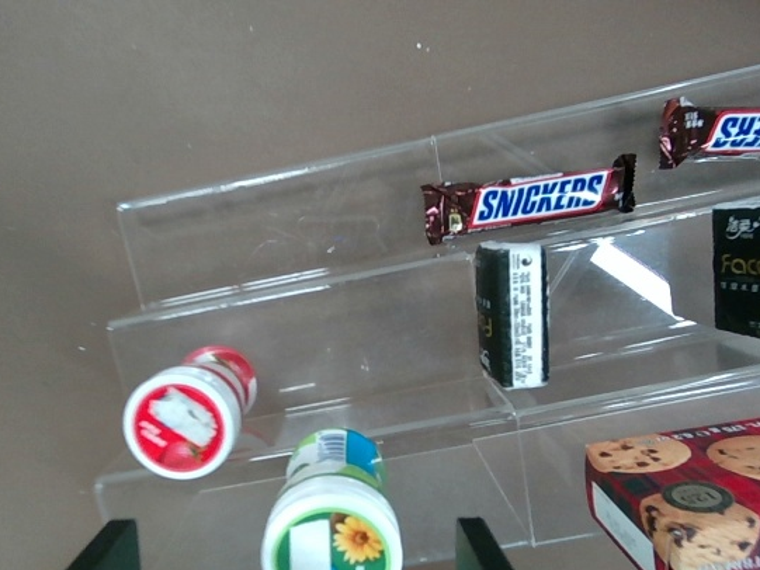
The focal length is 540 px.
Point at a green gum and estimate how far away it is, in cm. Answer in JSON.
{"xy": [330, 531], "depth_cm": 20.3}
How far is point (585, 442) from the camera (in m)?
0.282
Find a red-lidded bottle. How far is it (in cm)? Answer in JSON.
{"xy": [186, 413], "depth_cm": 26.1}
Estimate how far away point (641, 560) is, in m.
0.227
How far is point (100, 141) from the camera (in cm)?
40.6
